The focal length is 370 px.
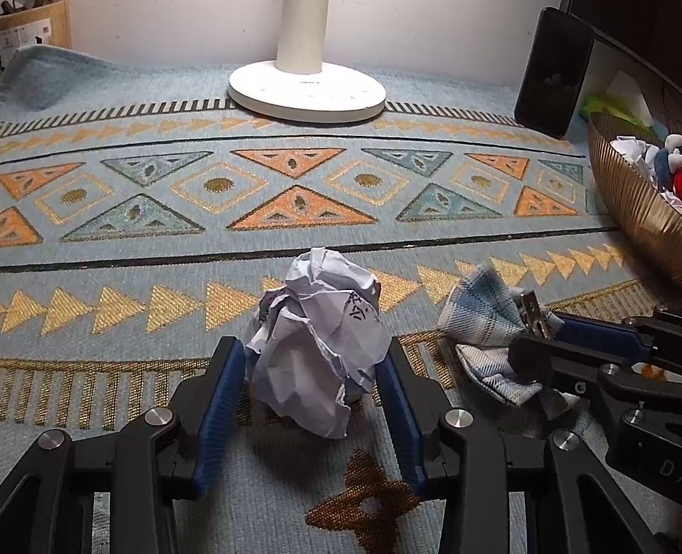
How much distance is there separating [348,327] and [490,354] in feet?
0.243

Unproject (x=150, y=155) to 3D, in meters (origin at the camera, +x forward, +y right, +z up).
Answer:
(0.226, -0.133, 0.084)

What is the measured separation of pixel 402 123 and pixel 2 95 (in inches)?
15.86

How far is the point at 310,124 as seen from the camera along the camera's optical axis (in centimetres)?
28.7

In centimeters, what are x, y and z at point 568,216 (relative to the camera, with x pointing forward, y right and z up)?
(26.2, 18.7, 4.5)

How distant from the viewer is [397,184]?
244 mm

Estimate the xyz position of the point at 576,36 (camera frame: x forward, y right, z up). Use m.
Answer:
(0.304, 0.285, 0.269)

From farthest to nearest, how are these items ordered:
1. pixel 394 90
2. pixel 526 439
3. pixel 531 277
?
1. pixel 394 90
2. pixel 531 277
3. pixel 526 439

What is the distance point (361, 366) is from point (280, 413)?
1.05 inches

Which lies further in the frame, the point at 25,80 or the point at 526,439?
the point at 25,80

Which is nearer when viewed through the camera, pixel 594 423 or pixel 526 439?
pixel 526 439

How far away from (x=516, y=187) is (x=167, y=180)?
260 millimetres

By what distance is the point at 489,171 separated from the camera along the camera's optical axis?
28.5 centimetres

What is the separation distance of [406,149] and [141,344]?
23.8cm

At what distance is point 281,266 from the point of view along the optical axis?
177mm

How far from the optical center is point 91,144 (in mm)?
228

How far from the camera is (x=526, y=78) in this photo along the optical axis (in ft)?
1.174

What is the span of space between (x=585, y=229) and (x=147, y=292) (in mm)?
306

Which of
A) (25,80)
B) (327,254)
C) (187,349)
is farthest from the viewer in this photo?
(25,80)

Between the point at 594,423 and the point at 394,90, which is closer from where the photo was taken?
the point at 594,423

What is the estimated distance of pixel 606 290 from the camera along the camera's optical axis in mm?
206

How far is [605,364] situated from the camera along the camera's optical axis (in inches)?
3.97

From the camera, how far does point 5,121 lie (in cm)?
23.1
